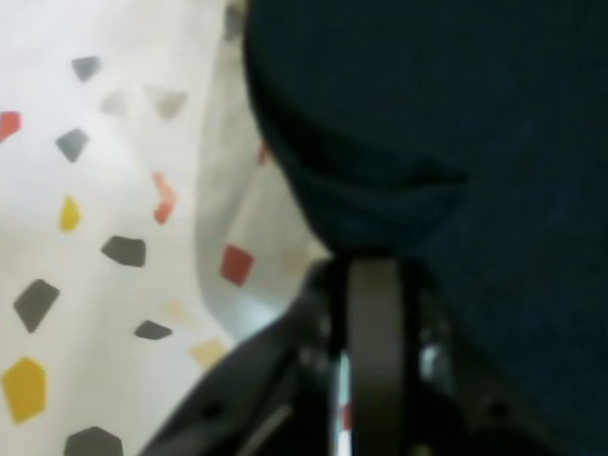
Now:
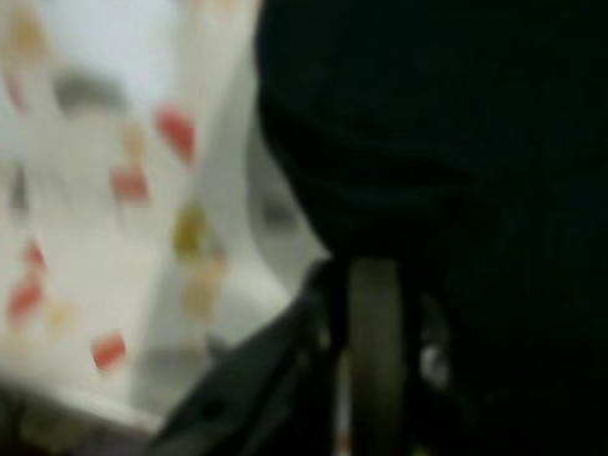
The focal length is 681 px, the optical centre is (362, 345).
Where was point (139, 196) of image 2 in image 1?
out of view
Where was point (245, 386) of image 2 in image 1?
on the gripper
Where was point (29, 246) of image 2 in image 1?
out of view
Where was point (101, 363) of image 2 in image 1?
out of view
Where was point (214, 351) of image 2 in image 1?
out of view
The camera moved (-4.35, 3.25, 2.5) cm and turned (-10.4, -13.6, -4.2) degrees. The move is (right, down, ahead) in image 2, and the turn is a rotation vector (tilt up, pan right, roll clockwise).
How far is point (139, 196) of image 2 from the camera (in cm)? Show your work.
In image 1: out of view, so can't triangulate
Estimated depth ≈ 16.9 cm
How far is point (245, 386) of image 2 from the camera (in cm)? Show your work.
In image 1: it moves with the camera, so can't triangulate
Estimated depth ≈ 8.8 cm
